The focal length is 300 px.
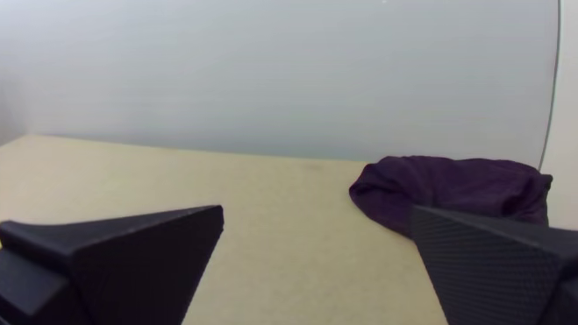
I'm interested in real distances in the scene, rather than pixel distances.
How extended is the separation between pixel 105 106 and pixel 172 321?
2.388 ft

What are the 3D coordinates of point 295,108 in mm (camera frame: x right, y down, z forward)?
(12, -108, 596)

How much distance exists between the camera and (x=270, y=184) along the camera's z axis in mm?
467

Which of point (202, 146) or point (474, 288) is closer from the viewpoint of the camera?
point (474, 288)

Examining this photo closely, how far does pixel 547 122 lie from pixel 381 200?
557 mm

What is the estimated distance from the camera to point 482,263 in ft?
0.20

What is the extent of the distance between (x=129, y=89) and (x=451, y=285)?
0.72 metres

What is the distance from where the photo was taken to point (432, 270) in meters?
0.09

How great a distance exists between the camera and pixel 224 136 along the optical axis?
24.87 inches

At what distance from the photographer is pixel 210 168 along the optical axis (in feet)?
1.71

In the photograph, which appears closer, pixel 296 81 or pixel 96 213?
pixel 96 213

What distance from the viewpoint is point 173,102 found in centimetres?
62.0

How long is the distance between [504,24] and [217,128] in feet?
2.21

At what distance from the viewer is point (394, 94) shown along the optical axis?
0.57 metres

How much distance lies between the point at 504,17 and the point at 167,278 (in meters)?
0.72

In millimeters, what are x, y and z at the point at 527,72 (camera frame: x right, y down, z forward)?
(544, -199, 507)

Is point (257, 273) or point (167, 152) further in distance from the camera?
point (167, 152)

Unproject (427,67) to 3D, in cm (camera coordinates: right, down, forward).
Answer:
(27.7, -19.1, 53.9)

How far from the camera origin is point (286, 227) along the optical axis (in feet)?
1.18

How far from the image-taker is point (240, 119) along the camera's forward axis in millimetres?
616

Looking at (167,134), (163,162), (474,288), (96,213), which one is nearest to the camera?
(474,288)

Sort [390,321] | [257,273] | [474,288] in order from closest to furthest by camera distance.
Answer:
[474,288] → [390,321] → [257,273]

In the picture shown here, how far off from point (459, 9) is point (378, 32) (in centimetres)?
18.8
